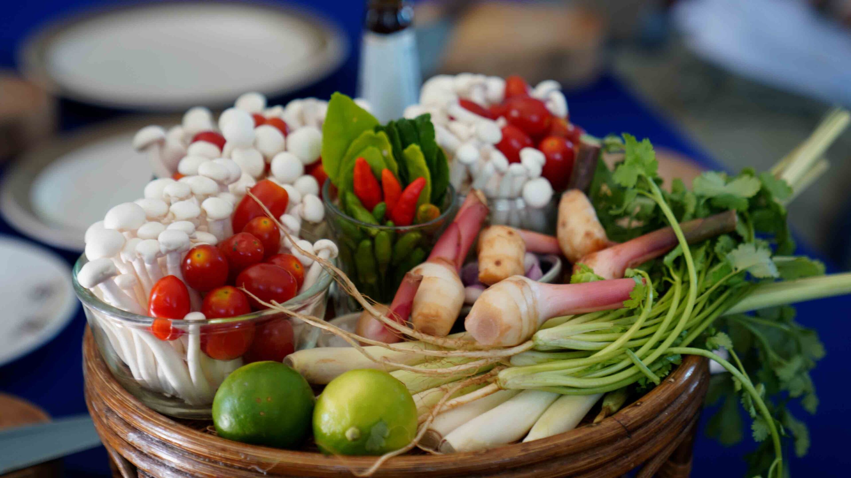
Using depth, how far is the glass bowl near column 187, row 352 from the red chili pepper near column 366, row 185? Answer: approx. 14.1 cm
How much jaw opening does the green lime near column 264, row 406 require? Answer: approx. 4.6 cm
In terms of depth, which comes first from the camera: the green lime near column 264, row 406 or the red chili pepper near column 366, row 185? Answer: the green lime
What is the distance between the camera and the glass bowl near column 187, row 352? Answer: approx. 51.9 cm
